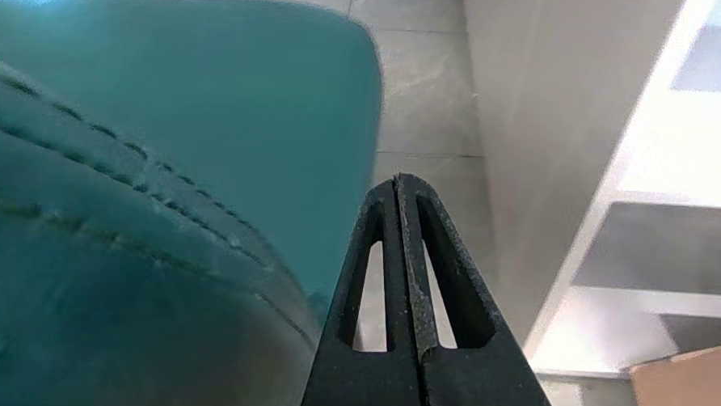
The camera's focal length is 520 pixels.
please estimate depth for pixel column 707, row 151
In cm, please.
52.8 cm.
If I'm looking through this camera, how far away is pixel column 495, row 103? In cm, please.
107.8 cm.
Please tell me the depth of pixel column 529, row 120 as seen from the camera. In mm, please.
787 mm.
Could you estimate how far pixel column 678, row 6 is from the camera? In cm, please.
37.0 cm.
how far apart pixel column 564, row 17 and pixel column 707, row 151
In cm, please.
23.4 cm.
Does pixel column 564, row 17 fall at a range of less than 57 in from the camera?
Yes.
